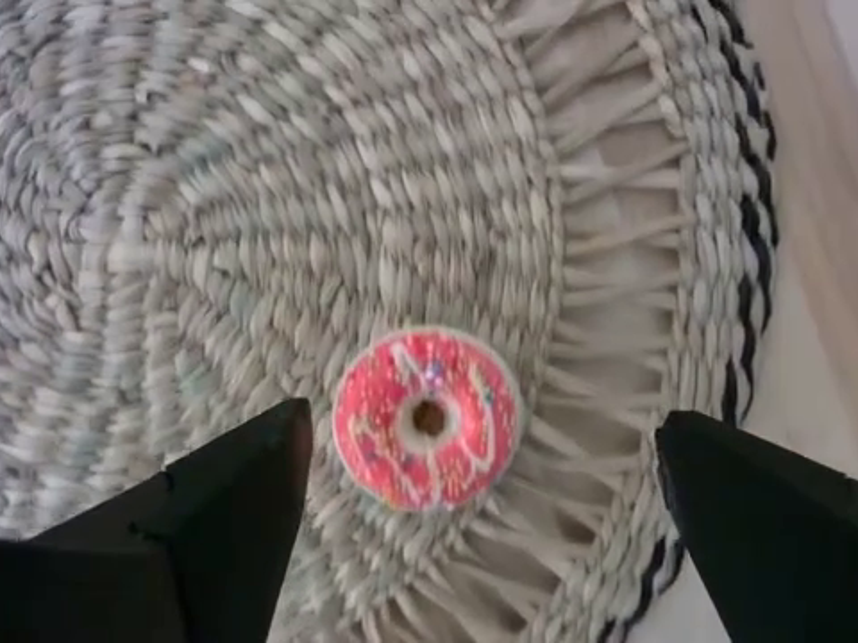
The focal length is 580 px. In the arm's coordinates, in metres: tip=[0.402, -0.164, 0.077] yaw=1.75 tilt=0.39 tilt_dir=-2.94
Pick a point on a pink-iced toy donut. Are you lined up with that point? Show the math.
Pink-iced toy donut: at (426, 418)
Going straight down, the gripper lands at: (480, 408)
Error right in the image ~ -0.014 m
Error up in the image ~ -0.003 m
Image right, in the arm's axes = (cos(yaw), sin(yaw)) = (cos(1.75), sin(1.75)) = (-0.178, 0.984)
Image up, in the arm's axes = (-sin(yaw), cos(yaw)) = (-0.984, -0.178)
Move = error right * image right + error up * image up = -0.014 * (-0.178, 0.984) + (-0.003) * (-0.984, -0.178) = (0.005, -0.013) m
Goal = tip + move = (0.402, -0.164) + (0.005, -0.013) = (0.407, -0.177) m
Distance to move = sqrt(0.005**2 + (-0.013)**2) = 0.014 m
Lined up (within 0.02 m)? 0.014 < 0.02, so yes
